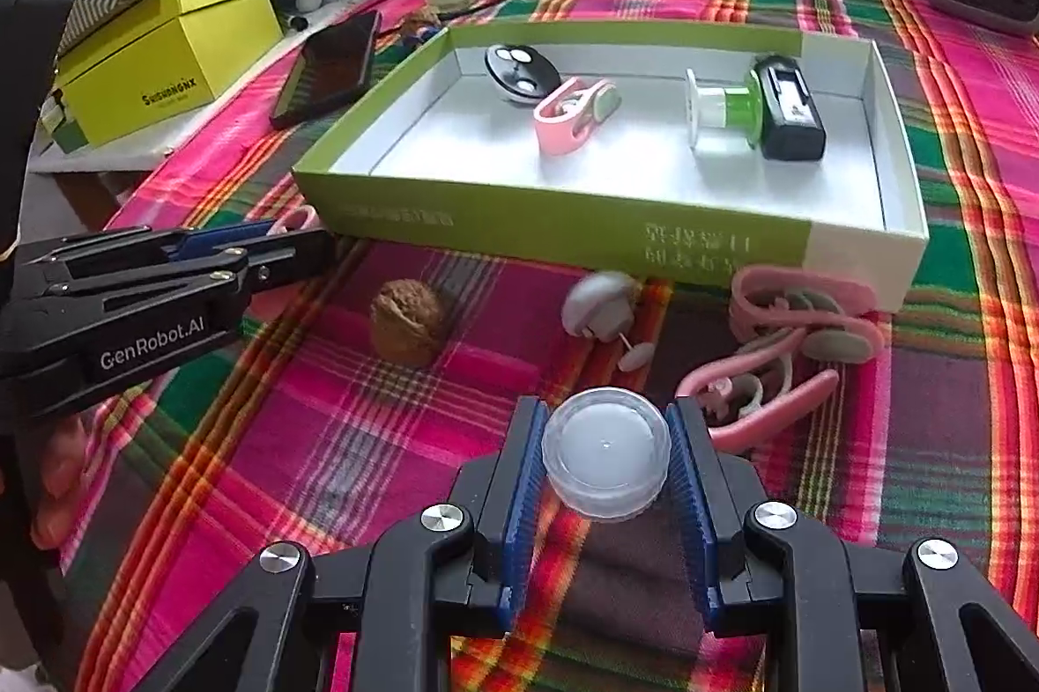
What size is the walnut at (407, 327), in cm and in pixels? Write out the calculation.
Real size ≈ 2.9 cm
Edges: (401, 366), (416, 279)
Apparent size = √((416 - 401)² + (366 - 279)²) = 88 px
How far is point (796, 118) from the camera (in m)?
0.209
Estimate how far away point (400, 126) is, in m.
0.268
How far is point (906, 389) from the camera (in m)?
0.146
